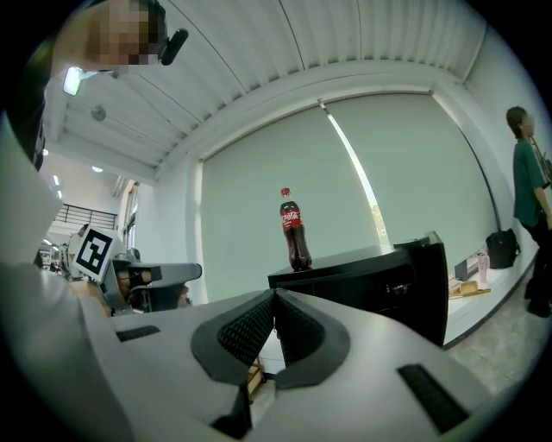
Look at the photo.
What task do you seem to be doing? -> Reaching to grasp the bottle
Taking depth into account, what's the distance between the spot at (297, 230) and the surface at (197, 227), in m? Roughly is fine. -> 1.5
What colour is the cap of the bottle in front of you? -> Red
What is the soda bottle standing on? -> A black cabinet or table
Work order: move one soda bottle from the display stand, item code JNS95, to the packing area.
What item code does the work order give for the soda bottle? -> The work order gives the item code JNS95.
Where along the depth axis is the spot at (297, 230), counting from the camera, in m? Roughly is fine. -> 0.3
